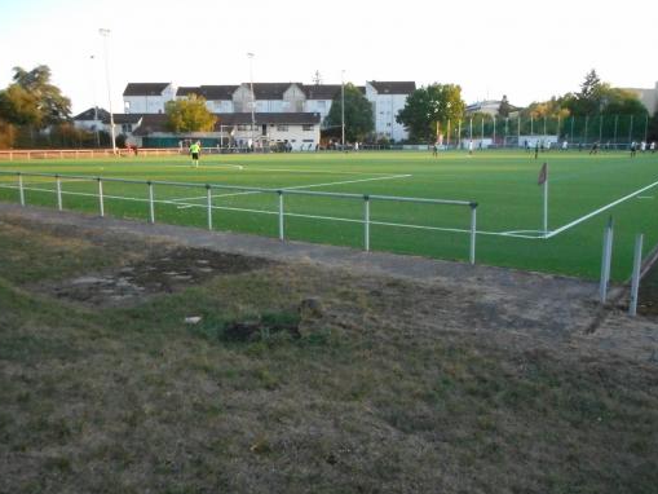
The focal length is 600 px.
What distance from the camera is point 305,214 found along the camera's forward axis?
16149 millimetres

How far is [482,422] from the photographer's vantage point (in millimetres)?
4229

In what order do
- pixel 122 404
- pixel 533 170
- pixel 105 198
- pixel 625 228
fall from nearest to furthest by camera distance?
pixel 122 404
pixel 625 228
pixel 105 198
pixel 533 170

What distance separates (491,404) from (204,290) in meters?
4.35

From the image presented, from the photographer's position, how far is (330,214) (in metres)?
16.1

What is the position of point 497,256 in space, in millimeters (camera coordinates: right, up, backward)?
(2923, -169, -10428)

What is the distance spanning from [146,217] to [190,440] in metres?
12.4

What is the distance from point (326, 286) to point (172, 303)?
200 centimetres

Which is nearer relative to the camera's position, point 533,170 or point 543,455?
point 543,455

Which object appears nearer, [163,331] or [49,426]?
[49,426]

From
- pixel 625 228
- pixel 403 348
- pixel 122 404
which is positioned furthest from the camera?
pixel 625 228

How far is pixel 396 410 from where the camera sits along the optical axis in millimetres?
4419

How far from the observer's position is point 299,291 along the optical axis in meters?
7.75

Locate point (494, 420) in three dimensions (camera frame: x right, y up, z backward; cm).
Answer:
(117, -123, -425)

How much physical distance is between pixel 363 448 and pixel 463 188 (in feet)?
69.2

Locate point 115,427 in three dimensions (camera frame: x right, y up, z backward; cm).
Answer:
(-145, -123, -416)

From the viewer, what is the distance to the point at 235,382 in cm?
492

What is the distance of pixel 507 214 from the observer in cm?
1616

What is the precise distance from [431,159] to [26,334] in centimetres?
5184

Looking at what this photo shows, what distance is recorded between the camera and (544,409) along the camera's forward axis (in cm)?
442

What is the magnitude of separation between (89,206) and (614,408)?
1689cm

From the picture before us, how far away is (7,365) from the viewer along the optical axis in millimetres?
5235

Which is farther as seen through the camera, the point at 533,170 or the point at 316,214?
the point at 533,170
